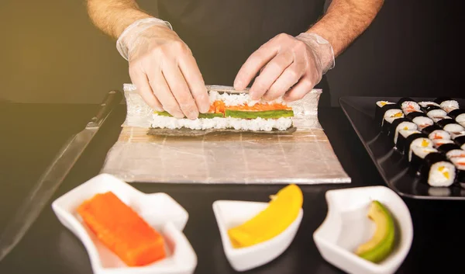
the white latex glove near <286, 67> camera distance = 78.9 cm
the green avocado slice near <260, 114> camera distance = 82.7 cm
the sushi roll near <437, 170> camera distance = 69.4 cm
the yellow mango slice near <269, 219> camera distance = 59.8 cm
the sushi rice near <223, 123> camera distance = 82.0 cm
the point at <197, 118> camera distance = 80.9 cm
